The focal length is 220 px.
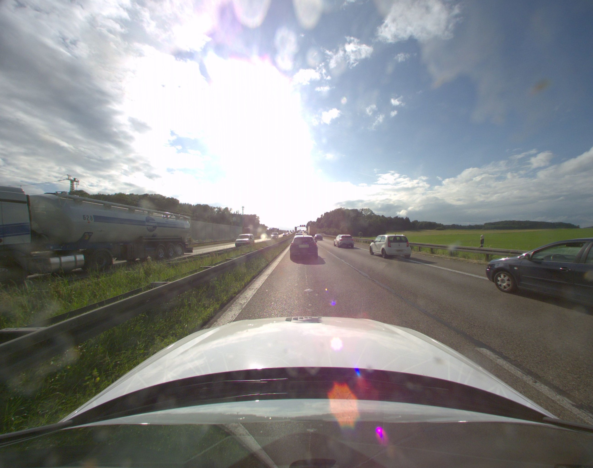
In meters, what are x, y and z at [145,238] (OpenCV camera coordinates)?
(-11.02, 0.43, 15.73)

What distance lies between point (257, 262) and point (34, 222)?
915 cm

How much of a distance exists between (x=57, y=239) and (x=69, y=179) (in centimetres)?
5170

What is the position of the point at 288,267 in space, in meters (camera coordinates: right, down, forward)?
(-0.58, 1.59, 10.36)

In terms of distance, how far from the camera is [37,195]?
9139 millimetres

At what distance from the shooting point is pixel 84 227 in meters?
11.5

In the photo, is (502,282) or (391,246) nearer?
(502,282)

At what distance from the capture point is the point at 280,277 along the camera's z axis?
7.84 metres

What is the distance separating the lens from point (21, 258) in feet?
27.6

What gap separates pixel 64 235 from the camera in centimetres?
993

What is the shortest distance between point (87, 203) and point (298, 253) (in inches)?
456

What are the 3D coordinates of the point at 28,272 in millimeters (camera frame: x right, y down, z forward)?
(-10672, 1565, 8714)

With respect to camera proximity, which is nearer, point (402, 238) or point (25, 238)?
point (25, 238)

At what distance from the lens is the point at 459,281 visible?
6.86 meters

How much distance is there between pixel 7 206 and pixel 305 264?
11874 mm

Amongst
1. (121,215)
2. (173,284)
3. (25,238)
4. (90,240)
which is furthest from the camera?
(121,215)

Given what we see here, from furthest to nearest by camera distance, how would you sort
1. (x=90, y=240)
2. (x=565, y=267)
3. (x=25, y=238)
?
(x=90, y=240) > (x=25, y=238) > (x=565, y=267)

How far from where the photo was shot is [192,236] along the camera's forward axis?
22.3m

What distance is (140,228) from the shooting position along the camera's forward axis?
14.7 metres

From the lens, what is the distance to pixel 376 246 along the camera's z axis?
1502cm

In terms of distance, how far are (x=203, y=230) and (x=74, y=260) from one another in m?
49.1

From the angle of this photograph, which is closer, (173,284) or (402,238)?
(173,284)

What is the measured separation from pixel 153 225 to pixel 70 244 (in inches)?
236
